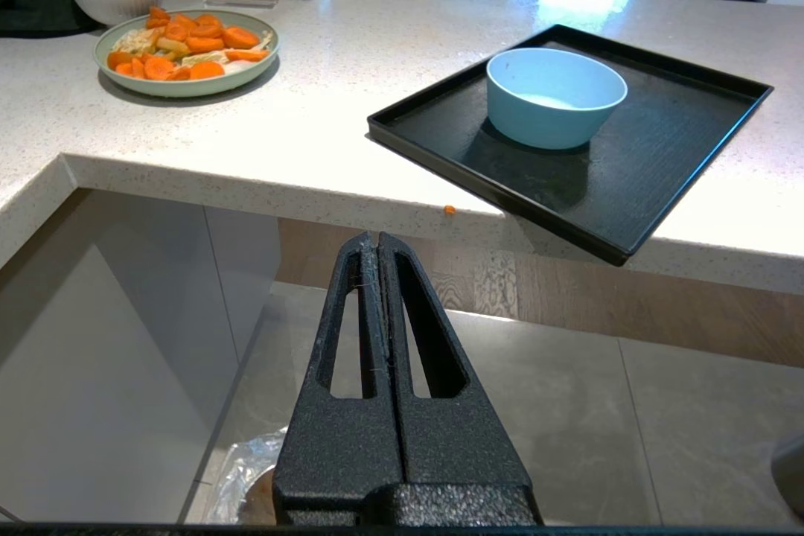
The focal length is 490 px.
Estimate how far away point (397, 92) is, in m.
0.523
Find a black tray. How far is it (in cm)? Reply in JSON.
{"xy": [598, 190], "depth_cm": 39.0}
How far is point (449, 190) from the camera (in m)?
0.400
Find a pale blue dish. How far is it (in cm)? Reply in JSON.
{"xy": [556, 90], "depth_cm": 47.2}
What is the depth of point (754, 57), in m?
0.607
